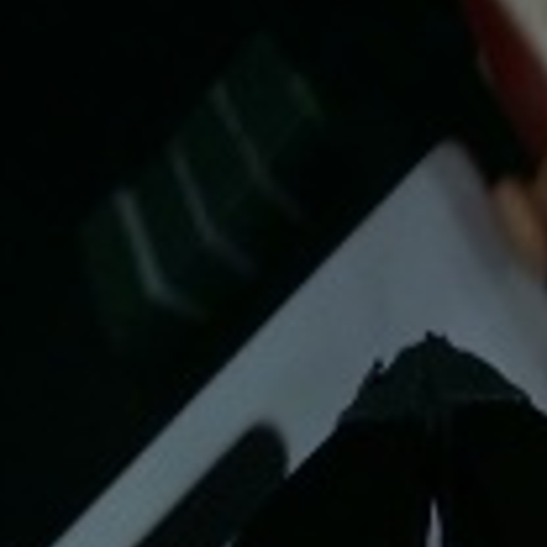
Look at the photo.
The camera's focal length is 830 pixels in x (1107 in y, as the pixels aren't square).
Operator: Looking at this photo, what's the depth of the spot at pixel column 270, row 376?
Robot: I'd estimate 29.1 cm.
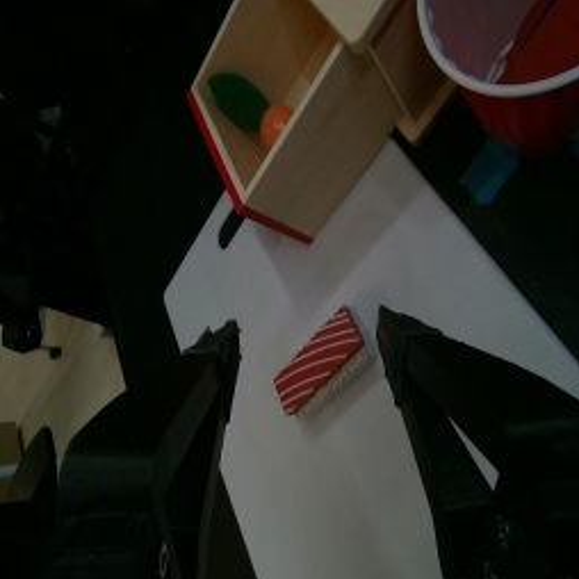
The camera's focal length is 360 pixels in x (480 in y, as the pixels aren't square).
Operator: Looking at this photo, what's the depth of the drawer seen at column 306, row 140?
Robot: I'd estimate 23.4 cm.
